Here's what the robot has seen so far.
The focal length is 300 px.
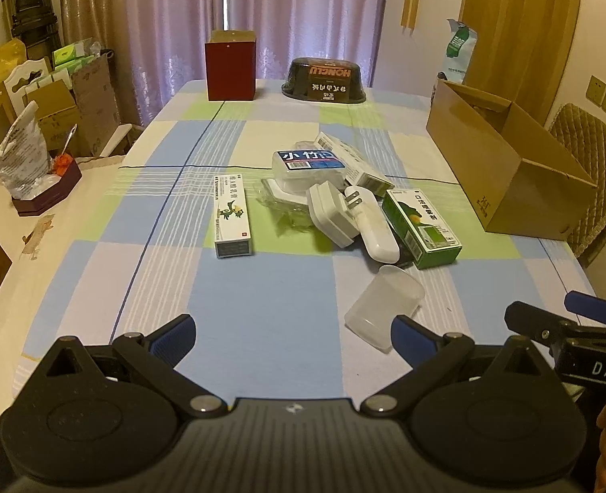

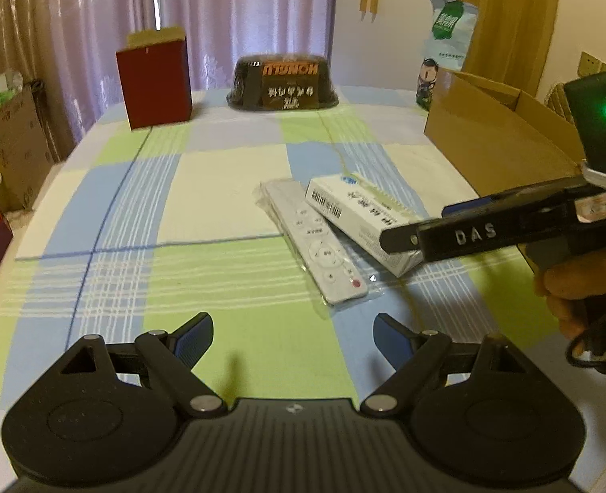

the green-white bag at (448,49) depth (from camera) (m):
0.437
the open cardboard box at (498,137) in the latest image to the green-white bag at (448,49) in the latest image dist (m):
0.290
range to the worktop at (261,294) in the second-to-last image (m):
0.293
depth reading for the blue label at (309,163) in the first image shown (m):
0.348
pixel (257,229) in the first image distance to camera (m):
0.353
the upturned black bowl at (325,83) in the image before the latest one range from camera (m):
0.619
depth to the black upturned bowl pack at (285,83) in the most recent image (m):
0.453
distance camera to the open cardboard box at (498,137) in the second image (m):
0.292
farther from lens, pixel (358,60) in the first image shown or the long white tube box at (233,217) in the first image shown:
pixel (358,60) in the first image shown
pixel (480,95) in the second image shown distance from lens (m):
0.302
